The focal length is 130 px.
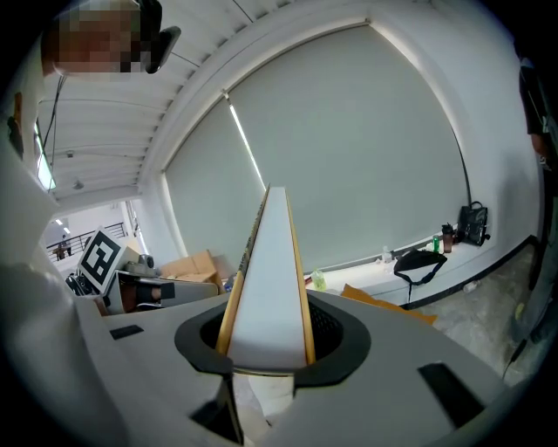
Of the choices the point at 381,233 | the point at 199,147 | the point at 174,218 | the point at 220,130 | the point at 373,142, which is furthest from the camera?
the point at 174,218

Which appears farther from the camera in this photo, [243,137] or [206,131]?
[206,131]

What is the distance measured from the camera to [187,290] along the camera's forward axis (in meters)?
0.13

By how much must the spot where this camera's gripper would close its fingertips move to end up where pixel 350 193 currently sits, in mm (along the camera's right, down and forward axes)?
(529, -299, 766)

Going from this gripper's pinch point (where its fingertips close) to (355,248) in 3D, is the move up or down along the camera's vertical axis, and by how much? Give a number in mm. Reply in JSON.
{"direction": "down", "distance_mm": 112}

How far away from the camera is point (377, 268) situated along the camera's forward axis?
0.88 metres

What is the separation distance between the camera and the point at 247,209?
1.27 m

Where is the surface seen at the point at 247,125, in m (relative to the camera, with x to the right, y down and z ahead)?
(-0.290, -0.941, 1.027)

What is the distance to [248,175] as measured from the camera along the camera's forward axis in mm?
1173

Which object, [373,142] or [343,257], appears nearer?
[373,142]

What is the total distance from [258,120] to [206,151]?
2.372 ft

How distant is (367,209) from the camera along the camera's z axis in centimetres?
85.4

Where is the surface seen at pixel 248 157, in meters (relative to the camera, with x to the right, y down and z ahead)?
(-0.274, -0.645, 1.124)

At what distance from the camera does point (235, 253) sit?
1.48 metres

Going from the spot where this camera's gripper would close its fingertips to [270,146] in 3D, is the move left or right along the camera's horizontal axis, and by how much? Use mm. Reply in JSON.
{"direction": "left", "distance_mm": 59}

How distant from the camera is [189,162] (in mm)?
1415

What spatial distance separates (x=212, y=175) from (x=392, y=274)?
74.67 inches

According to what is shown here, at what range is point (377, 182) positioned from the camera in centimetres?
78.0

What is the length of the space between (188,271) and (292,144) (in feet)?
6.36

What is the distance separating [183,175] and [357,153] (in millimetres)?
1991

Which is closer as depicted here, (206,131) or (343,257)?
(343,257)

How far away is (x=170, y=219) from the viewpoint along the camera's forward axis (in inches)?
68.73

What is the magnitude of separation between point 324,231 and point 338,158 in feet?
1.84

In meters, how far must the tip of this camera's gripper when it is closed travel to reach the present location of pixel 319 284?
0.97

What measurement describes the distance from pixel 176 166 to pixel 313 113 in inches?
73.54

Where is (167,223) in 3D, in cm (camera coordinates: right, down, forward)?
(-172.1, -5.5, 170.7)

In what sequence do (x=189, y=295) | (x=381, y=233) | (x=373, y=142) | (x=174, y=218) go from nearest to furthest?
(x=189, y=295)
(x=373, y=142)
(x=381, y=233)
(x=174, y=218)
